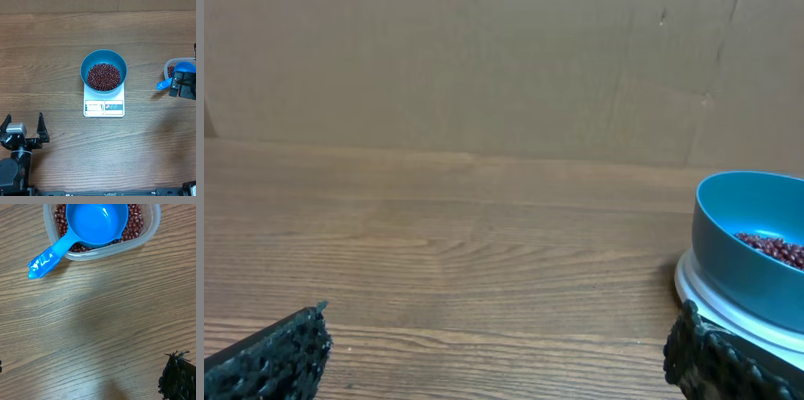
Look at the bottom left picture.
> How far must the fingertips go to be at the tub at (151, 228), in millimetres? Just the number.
227
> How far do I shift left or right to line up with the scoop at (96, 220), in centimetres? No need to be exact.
right: 2
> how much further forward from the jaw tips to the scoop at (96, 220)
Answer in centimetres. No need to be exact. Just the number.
23
